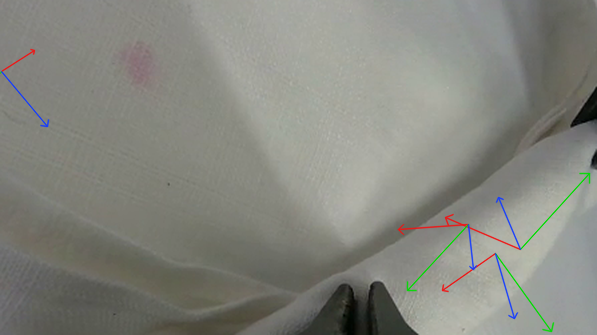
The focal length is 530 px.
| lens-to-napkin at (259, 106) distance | 14.5 centimetres |
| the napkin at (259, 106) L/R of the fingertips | left |
